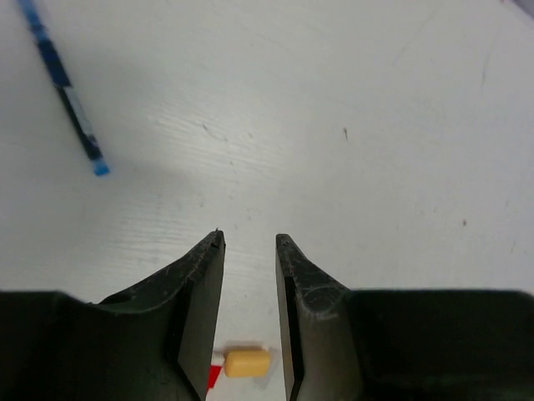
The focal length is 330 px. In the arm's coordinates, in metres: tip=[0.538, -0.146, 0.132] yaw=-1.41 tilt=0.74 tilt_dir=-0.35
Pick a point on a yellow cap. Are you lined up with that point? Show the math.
Yellow cap: at (248, 363)
Going straight down, the gripper lands at: (193, 190)
Error right in the image ≈ 0.038 m
Error up in the image ≈ -0.161 m
Image right, in the arm's axes = (cos(yaw), sin(yaw)) = (cos(-1.41), sin(-1.41)) = (0.160, -0.987)
Image up, in the arm's axes = (-sin(yaw), cos(yaw)) = (0.987, 0.160)
Move = error right × image right + error up × image up = 0.038 × (0.160, -0.987) + (-0.161) × (0.987, 0.160) = (-0.153, -0.063) m
New position = tip + move = (0.538, -0.146) + (-0.153, -0.063) = (0.385, -0.209) m
Length of the move = √((-0.153)² + (-0.063)²) = 0.165 m
Lined up (within 0.02 m)? 0.165 ≥ 0.02, so no
